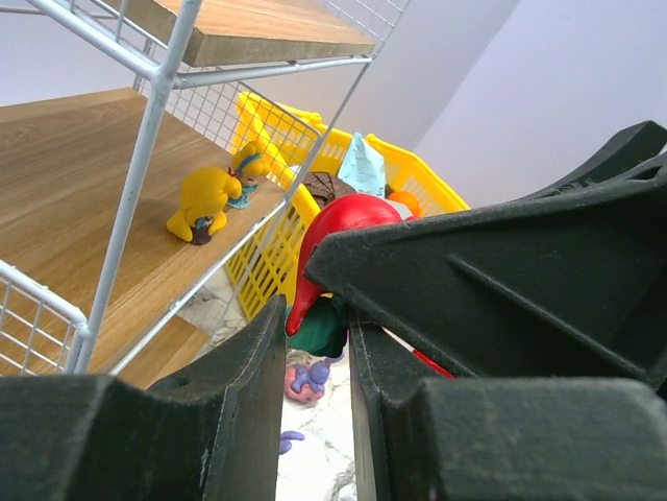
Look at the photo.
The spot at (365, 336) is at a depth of 0.104 metres.
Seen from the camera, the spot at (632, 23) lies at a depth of 0.768 metres.
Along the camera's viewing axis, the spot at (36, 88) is 0.603 metres out.
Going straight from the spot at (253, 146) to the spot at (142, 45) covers 0.242 metres.
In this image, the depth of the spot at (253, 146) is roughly 0.334 metres.
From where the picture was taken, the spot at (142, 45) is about 0.096 metres away.
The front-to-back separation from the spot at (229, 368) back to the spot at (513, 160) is 0.831 metres.
